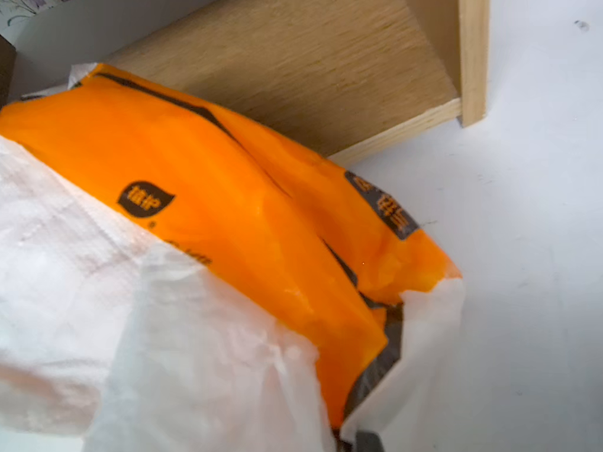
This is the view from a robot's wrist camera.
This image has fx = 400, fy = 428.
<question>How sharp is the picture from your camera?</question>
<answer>The picture is somewhat soft and slightly blurry, though the larger shapes are still clear.</answer>
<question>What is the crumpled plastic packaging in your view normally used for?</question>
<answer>It is normally used to wrap and protect a product.</answer>
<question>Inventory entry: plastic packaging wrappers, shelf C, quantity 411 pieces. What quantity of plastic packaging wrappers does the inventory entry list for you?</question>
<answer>The entry lists 411 pieces.</answer>
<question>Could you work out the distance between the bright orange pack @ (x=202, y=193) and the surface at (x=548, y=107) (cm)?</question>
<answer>~15.5cm.</answer>
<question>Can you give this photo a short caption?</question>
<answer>Crumpled orange and white packaging beside a wooden object</answer>
